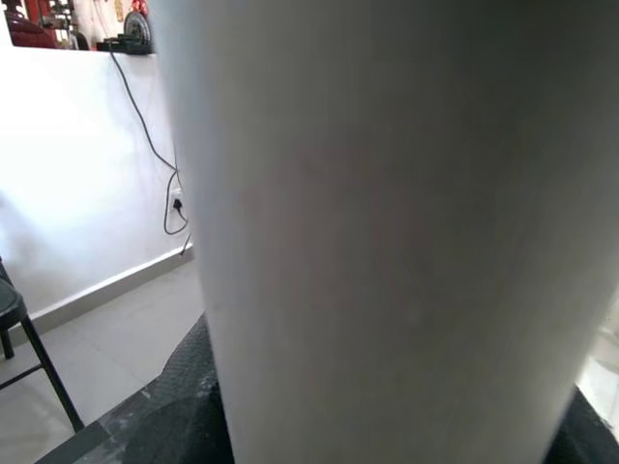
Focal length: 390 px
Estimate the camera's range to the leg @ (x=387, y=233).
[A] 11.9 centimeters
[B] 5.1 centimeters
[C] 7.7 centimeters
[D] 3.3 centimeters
B
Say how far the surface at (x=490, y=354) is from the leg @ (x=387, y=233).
2.4 centimeters
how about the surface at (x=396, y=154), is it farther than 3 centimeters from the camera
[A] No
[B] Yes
B
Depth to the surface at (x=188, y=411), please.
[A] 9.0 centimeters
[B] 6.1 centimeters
B
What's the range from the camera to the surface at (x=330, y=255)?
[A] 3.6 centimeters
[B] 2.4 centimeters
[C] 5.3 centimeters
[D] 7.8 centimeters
C
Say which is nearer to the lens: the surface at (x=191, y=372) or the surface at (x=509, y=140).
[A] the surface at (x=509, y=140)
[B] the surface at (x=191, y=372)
A
